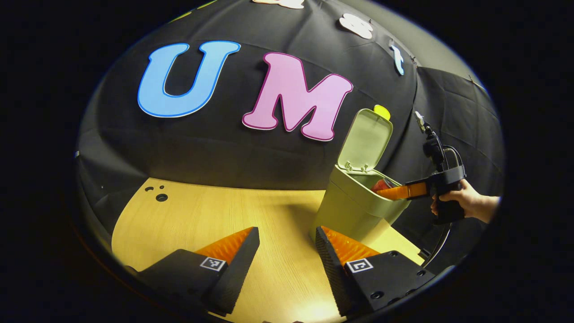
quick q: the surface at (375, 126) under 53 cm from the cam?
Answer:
Yes.
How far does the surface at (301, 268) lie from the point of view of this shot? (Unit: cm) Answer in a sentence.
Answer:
It's 28.3 cm away.
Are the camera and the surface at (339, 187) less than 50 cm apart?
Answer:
Yes.
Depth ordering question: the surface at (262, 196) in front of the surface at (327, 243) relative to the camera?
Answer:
No.
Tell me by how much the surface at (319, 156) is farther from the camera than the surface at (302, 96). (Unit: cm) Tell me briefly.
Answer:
Just about 16.7 cm.
